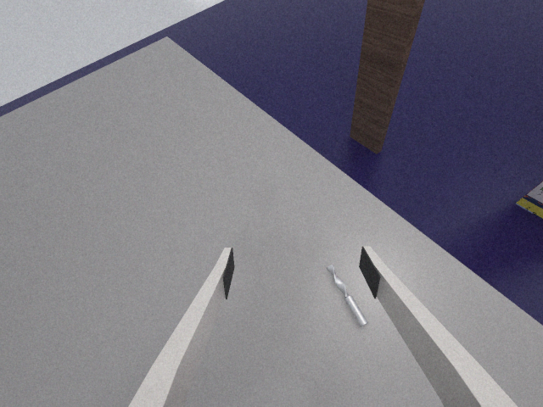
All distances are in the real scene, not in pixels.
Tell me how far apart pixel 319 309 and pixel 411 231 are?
170 mm

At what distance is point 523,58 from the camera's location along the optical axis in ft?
6.10

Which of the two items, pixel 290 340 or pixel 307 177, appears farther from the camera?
pixel 307 177

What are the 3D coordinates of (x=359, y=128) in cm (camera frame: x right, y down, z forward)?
(56.8, -48.5, 158.9)

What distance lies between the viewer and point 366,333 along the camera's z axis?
0.29 metres

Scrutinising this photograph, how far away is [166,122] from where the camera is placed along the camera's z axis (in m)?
0.58

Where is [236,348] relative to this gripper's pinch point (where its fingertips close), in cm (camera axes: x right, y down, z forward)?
(-5.9, 14.7, 15.6)

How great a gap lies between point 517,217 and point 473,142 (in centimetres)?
53.7

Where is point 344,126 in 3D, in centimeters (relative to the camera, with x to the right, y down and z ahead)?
(52.7, -55.8, 178.5)

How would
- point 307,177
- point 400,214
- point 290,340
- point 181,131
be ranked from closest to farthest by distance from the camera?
point 290,340
point 307,177
point 181,131
point 400,214

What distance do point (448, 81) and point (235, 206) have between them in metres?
2.21

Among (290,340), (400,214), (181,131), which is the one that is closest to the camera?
(290,340)

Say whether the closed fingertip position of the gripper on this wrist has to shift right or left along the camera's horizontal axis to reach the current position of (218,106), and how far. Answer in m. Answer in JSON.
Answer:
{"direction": "left", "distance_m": 0.141}

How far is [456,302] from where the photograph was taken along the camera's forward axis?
0.957ft

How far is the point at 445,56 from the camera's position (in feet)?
6.64

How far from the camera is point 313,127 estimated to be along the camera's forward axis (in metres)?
1.83

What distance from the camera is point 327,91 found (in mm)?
2038

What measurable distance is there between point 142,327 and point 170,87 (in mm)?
594

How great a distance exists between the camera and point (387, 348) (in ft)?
0.91

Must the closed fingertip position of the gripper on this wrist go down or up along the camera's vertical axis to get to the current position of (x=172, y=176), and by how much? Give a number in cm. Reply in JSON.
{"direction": "up", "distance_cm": 8.5}

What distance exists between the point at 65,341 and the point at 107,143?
41.9cm

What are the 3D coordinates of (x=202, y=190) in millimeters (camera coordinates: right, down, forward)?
(-127, -24, 451)

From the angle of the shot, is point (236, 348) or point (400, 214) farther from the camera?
point (400, 214)

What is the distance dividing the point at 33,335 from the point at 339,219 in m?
0.48

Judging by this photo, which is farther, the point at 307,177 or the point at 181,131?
the point at 181,131

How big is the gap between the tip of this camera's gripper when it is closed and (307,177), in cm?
29.3

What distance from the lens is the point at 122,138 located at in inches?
22.76
